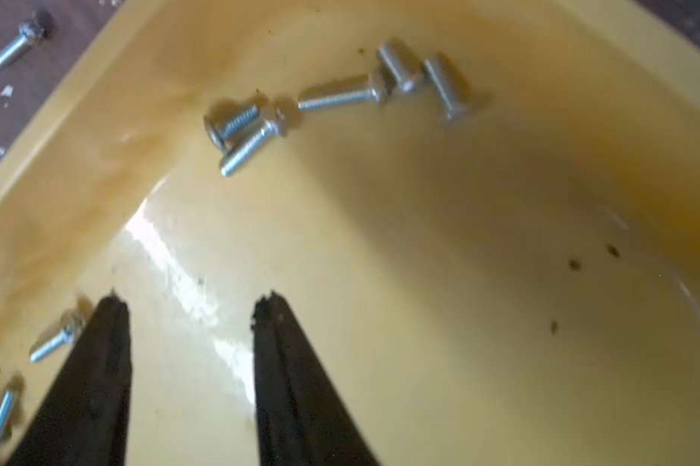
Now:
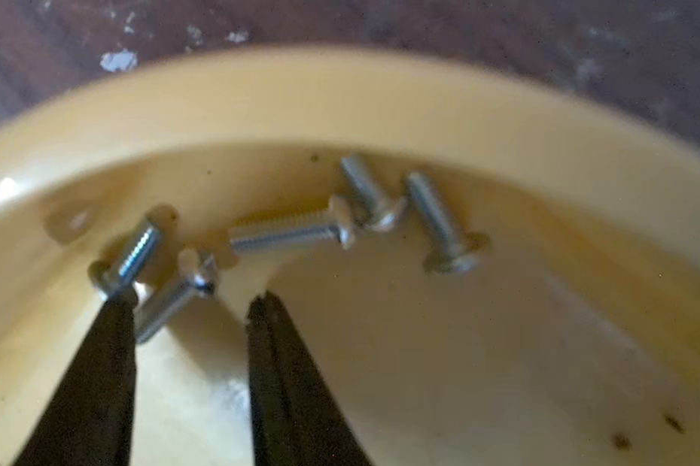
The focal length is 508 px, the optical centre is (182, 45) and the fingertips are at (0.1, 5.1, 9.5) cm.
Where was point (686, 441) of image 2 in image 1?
[621, 264]
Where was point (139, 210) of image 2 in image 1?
[236, 85]
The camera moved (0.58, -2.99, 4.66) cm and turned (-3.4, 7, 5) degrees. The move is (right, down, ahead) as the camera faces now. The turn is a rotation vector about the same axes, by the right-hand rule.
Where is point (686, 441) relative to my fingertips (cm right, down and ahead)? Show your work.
In image 1: (621, 264)
Lens distortion: small
Without the rotation = (621, 264) rotated by (3.4, -7, -5) degrees = (529, 179)
Parallax in y = 179 - 441 = -262 px
Pixels from centre = 179 - 45 = 134 px
Depth = (focal length * move down - pixels from centre * move ahead) / parallax = (508 * (-2.99) - 134 * 4.66) / (-262) = (-1518.92 - 624.44) / (-262) = -2143.36 / (-262) = 8.2 cm
Right of the camera ≈ 8.1 cm
Down from the camera ≈ 6.0 cm
Offset = (right, down, depth) - fingertips = (8.1, 6.0, 8.2) - (0.1, 5.1, 9.5) = (8.0, 0.9, -1.3) cm
Would closing now pinch that exact spot? no
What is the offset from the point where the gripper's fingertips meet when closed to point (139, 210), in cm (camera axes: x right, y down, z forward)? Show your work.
In image 1: (236, 85)
Lens distortion: small
Without the rotation = (236, 85) rotated by (3.4, -7, -5) degrees = (176, 53)
Parallax in y = 53 - 210 = -157 px
Pixels from centre = 53 - 45 = 8 px
Depth = (focal length * move down - pixels from centre * move ahead) / parallax = (508 * (-2.99) - 8 * 4.66) / (-157) = (-1518.92 - 37.28) / (-157) = -1556.2 / (-157) = 9.9 cm
Right of the camera ≈ -0.8 cm
Down from the camera ≈ 3.0 cm
Offset = (right, down, depth) - fingertips = (-0.8, 3.0, 9.9) - (0.1, 5.1, 9.5) = (-0.9, -2.1, 0.4) cm
Would closing now pinch that exact spot? maybe
